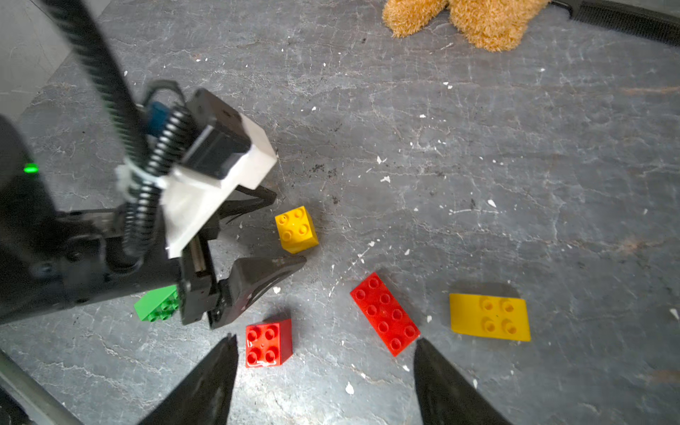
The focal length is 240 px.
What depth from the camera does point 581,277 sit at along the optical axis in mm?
237

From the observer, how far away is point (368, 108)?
311 mm

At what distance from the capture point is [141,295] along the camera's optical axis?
26.5 cm

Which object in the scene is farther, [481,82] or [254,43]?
[254,43]

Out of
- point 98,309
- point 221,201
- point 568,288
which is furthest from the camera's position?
point 98,309

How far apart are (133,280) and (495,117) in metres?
0.375

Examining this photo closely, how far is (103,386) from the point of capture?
240 mm

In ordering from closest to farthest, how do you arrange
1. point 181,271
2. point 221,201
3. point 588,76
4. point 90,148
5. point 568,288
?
point 221,201 < point 181,271 < point 568,288 < point 588,76 < point 90,148

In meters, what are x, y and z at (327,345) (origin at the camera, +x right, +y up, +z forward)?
(-0.013, -0.122, 0.236)

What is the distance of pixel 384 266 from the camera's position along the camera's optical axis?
0.253 m

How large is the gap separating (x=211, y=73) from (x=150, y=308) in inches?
12.38

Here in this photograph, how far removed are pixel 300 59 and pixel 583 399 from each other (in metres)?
0.459

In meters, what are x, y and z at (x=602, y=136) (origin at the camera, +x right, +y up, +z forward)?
(0.284, 0.077, 0.275)

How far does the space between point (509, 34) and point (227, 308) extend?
408 mm

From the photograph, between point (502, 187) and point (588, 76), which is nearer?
point (502, 187)

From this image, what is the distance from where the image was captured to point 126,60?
384mm

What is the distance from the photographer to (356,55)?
0.337 metres

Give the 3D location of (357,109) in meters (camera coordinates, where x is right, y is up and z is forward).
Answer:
(0.022, 0.124, 0.312)

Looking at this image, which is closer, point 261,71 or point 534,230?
point 534,230

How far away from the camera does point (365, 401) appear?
0.722 ft

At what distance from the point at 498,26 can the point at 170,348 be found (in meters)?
0.506

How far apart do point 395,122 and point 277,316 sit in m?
0.251

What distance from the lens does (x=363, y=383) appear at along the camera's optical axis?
224 mm
